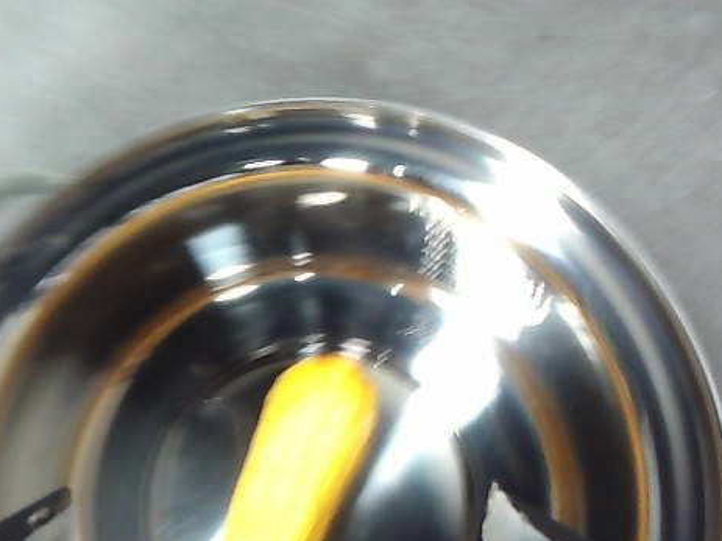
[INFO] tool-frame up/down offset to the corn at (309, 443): down: 1.6 in
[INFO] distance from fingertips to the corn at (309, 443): 4.5 in
